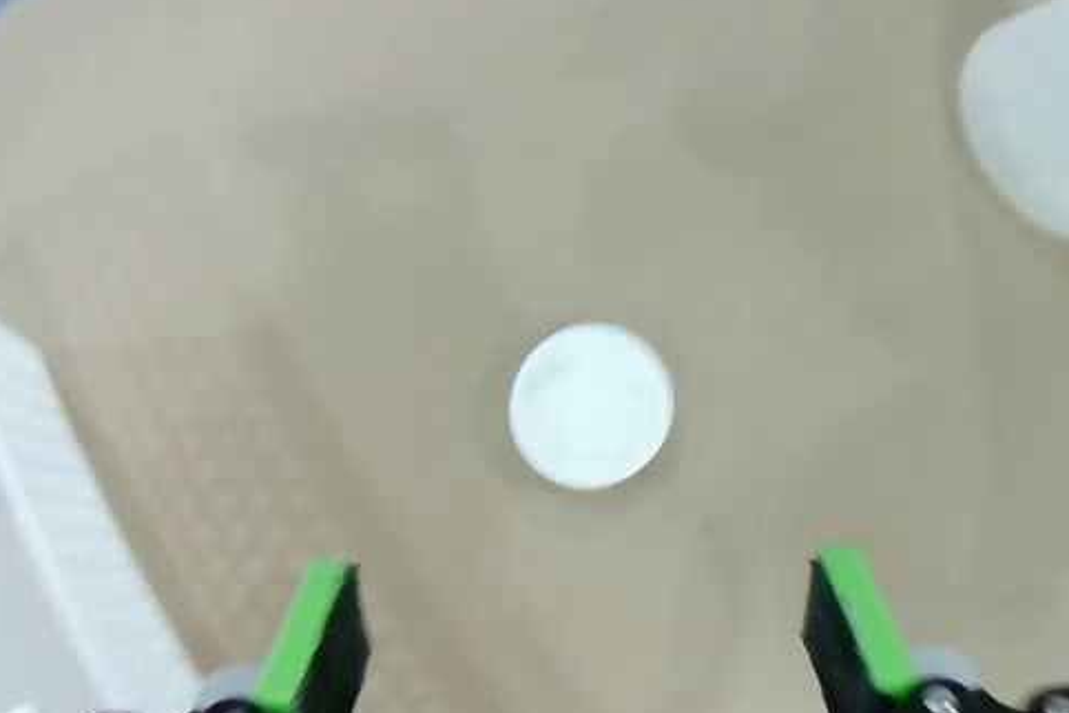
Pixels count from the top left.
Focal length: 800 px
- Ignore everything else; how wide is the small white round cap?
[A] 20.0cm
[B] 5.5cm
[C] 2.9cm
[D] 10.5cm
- B
